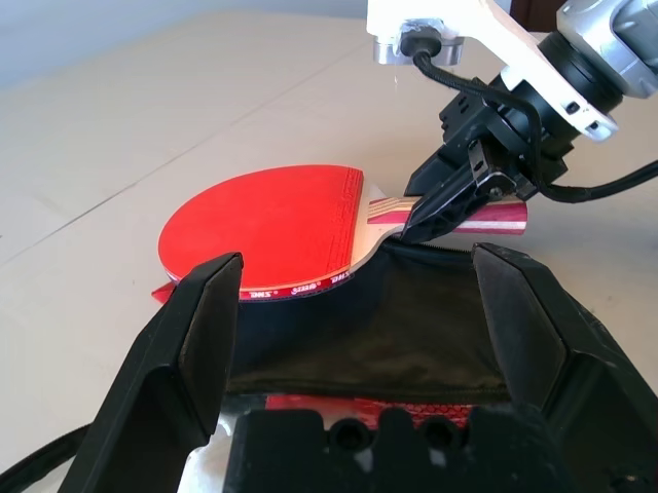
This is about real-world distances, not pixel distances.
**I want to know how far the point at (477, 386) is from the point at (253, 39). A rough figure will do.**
Somewhere around 0.80 m.

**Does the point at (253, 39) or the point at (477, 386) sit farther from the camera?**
The point at (253, 39) is farther.

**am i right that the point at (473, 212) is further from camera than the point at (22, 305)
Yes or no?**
No

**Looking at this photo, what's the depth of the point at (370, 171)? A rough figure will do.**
The depth is 0.44 m.

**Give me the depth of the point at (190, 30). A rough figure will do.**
Looks like 0.92 m.

